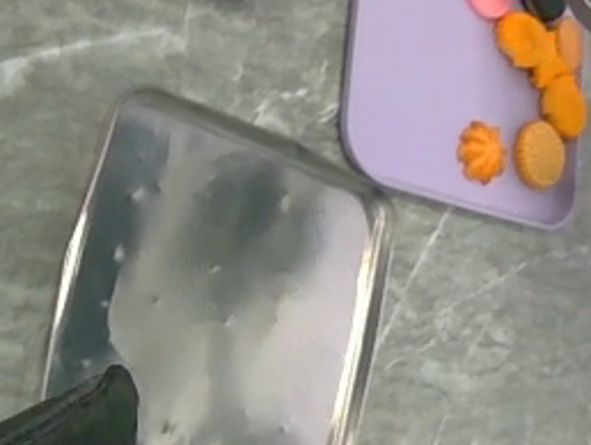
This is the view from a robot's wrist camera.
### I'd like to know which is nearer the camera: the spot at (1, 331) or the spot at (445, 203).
The spot at (1, 331)

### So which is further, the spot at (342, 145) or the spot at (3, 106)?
The spot at (342, 145)

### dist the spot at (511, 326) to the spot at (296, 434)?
19.6cm

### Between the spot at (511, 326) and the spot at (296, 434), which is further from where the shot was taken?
The spot at (511, 326)

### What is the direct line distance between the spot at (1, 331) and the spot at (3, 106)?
10.1cm

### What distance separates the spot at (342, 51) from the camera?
54.5cm

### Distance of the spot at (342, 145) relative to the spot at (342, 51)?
5.6cm

